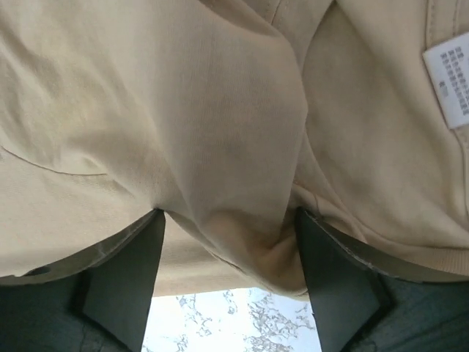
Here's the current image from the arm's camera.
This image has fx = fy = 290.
Tell me the sideways offset of the white label located at (447, 60) relative to the end effector. Answer in mm. Roughly is fine. Say it as you would aloud.
eighty-seven millimetres right
Estimate the camera's range to the white label located at (447, 60). Answer in mm. Roughly is fine. Say it as you would aloud.
one hundred twelve millimetres
How big is the gap between the gripper tips and the tan cloth located at (225, 114)? Answer in mm. Roughly is fine. Say it as you would aloud.
fifty-seven millimetres
